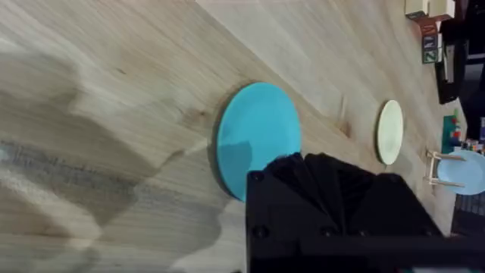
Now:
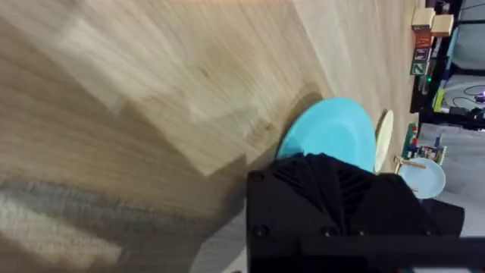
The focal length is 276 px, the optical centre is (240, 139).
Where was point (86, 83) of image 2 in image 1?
[21, 80]
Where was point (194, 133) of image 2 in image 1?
[119, 115]
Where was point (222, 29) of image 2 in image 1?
[133, 40]
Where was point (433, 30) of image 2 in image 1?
[431, 15]
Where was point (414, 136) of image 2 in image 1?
[457, 130]
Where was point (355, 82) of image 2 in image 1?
[321, 73]
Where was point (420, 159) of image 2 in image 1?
[462, 152]
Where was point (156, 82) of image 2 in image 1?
[77, 79]
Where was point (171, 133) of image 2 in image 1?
[97, 114]
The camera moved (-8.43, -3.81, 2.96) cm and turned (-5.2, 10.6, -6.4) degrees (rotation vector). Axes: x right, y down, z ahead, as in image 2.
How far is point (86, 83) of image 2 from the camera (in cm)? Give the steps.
Match in image 1: (21, 80)
Lens distortion: small
With the camera's turn undone = (21, 80) rotated by (5.2, -10.6, 6.4) degrees = (-75, 5)
Disparity in x = -75 - 86 = -161 px
Pixels from centre = -75 - 240 = -315 px
Depth = (focal length · move right - pixels from centre · move ahead) / disparity = (276 · (-8.43) - (-315) · 2.96) / (-161) = (-2326.68 - (-932.4)) / (-161) = -1394.28 / (-161) = 8.7 cm
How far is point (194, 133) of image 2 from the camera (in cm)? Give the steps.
Match in image 1: (119, 115)
Lens distortion: small
With the camera's turn undone = (119, 115) rotated by (5.2, -10.6, 6.4) degrees = (55, 67)
Disparity in x = 55 - 194 = -139 px
Pixels from centre = 55 - 240 = -185 px
Depth = (focal length · move right - pixels from centre · move ahead) / disparity = (276 · (-8.43) - (-185) · 2.96) / (-139) = (-2326.68 - (-547.6)) / (-139) = -1779.08 / (-139) = 12.8 cm
